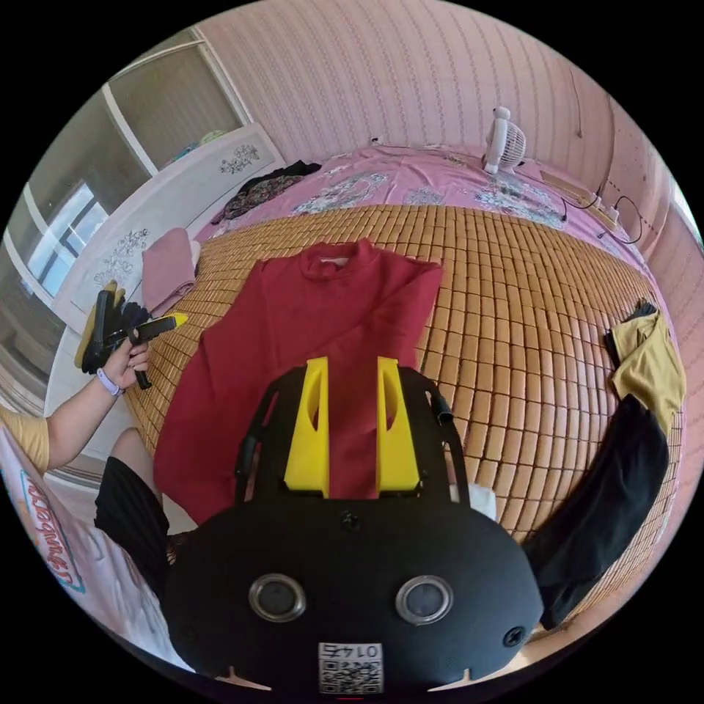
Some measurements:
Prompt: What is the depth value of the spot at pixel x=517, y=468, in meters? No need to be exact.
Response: 0.15 meters

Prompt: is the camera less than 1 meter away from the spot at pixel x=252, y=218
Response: yes

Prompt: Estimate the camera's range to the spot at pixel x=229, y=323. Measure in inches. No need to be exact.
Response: 13 inches

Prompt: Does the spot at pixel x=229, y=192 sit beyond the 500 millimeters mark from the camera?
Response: yes

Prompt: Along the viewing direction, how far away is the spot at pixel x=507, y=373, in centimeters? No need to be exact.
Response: 20 centimeters

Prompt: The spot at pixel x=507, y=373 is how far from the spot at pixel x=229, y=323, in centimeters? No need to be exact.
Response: 44 centimeters

